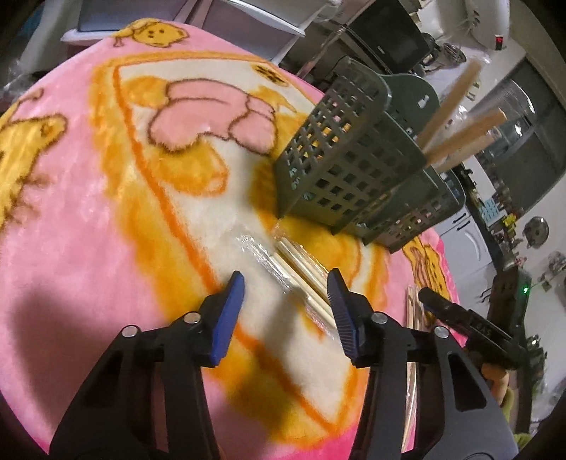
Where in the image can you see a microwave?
[386, 39]

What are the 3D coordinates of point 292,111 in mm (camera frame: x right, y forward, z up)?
(15, 303, 174)

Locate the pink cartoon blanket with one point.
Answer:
(88, 212)

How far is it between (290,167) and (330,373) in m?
0.156

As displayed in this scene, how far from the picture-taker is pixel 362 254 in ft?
0.680

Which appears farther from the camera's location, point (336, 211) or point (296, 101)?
point (296, 101)

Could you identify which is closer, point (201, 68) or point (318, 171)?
point (318, 171)

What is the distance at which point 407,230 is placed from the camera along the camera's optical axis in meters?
0.217

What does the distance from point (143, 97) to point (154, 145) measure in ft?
0.239

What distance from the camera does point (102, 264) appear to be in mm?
78

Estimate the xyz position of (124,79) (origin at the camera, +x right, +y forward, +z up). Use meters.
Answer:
(-0.163, 0.142, 0.151)

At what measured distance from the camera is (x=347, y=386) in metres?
0.118

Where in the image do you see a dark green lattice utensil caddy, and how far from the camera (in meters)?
[340, 166], 0.136 meters

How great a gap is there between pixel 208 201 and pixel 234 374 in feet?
0.344

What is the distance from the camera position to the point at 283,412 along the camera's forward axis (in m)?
0.088

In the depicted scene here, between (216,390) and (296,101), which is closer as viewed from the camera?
(216,390)

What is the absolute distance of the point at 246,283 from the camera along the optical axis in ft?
0.401

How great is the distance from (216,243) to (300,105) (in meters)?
0.324

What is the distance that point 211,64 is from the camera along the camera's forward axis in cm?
25.9

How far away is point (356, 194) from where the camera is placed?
0.522ft
